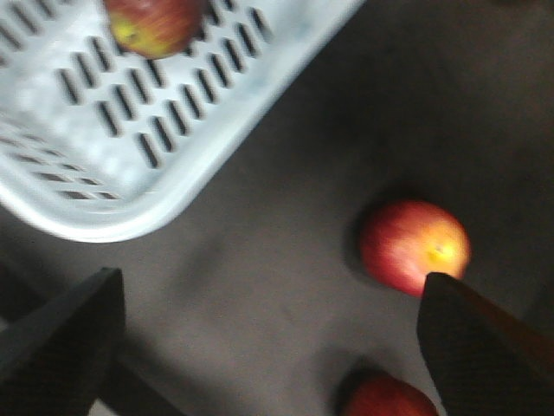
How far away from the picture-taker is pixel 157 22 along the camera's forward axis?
30.0 cm

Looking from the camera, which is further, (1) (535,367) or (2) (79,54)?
(2) (79,54)

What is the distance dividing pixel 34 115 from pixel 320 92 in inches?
9.31

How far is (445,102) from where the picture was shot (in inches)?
16.31

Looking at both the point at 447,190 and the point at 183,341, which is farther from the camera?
the point at 447,190

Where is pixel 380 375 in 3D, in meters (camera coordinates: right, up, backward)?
(0.090, -0.160, -0.381)

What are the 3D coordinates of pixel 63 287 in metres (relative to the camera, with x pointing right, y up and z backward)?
(-0.169, -0.073, -0.340)

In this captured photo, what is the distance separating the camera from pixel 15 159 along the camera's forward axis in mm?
228

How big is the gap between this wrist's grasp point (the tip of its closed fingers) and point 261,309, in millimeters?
256

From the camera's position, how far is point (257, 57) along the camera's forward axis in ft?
1.220

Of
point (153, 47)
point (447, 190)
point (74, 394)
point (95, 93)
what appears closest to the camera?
point (74, 394)

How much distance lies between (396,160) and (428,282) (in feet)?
0.989

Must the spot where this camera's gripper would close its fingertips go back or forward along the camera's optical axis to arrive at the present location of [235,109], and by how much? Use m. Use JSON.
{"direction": "forward", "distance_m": 0.110}

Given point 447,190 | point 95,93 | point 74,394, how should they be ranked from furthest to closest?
1. point 447,190
2. point 95,93
3. point 74,394

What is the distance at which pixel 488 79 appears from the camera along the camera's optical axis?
1.394 ft

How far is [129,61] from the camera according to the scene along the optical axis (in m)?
0.358

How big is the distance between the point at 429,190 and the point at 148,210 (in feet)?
0.918

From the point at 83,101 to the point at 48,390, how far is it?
32.5 centimetres

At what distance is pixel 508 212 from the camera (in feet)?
1.366

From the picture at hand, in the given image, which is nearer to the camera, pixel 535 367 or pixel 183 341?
pixel 535 367

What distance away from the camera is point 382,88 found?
1.323ft

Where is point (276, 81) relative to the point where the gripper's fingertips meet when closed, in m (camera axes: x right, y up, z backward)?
(-0.001, 0.092, -0.115)

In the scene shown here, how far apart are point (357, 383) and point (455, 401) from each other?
0.321 meters

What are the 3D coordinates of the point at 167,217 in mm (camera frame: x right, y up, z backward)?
(-57, -12, -220)

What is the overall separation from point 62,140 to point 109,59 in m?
0.077

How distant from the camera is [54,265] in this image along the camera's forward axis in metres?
0.341

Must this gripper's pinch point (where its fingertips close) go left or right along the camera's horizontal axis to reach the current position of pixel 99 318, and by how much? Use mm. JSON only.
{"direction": "left", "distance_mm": 36}
